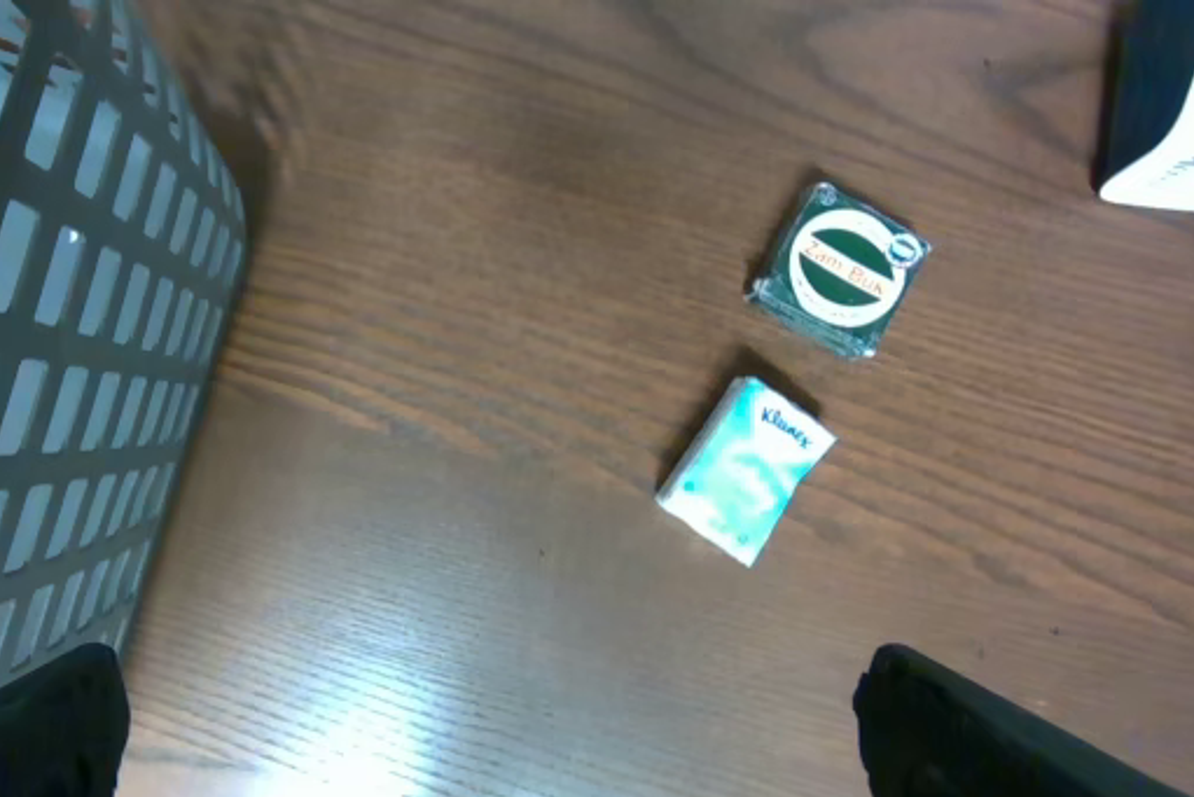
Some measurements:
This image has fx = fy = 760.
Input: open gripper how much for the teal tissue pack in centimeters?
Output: My estimate is 4.9 cm.
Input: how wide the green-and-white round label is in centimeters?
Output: Looks like 5.6 cm.
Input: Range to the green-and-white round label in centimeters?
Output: 35.7 cm, roughly.
